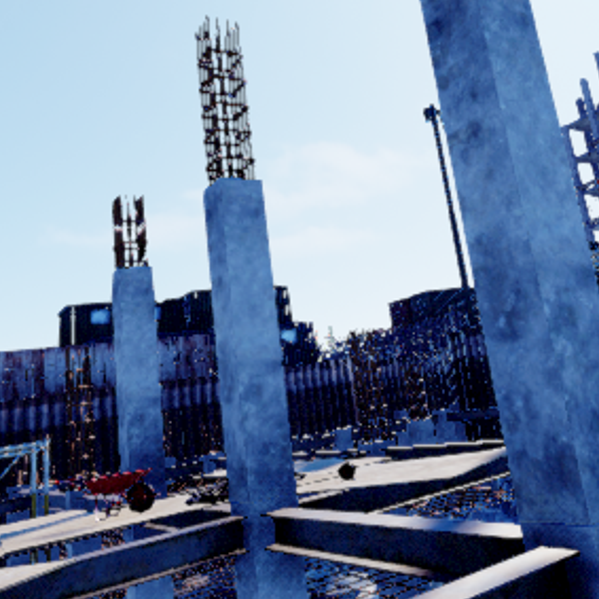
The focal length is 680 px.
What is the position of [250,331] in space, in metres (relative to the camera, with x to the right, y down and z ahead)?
(-0.52, 0.32, 8.81)

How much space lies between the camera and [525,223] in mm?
4330

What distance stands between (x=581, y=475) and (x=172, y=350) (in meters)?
33.5

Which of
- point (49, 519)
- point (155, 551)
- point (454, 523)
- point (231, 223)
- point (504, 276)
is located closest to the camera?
point (504, 276)

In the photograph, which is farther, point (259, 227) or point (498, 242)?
point (259, 227)

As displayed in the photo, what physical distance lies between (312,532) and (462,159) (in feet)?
15.1

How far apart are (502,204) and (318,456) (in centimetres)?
1402

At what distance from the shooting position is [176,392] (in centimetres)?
3379

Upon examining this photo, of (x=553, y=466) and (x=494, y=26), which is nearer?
(x=553, y=466)

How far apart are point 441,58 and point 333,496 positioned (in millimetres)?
6109

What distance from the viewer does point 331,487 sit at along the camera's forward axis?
956 centimetres

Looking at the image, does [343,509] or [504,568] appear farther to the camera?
[343,509]

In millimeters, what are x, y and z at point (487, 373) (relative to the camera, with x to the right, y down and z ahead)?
(8384, 3062, 29262)

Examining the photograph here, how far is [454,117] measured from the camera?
4.89m

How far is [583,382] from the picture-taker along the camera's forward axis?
14.0 ft

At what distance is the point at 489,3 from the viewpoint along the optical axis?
15.2 feet

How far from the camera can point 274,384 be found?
882 cm

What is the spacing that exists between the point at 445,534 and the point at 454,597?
1.74m

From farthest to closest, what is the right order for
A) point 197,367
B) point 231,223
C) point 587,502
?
point 197,367
point 231,223
point 587,502

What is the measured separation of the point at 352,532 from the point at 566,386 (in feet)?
11.3

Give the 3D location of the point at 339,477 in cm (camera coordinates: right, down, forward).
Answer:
(72, 258, 1071)

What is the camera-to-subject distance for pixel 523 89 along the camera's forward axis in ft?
15.1

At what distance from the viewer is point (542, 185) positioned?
449 centimetres
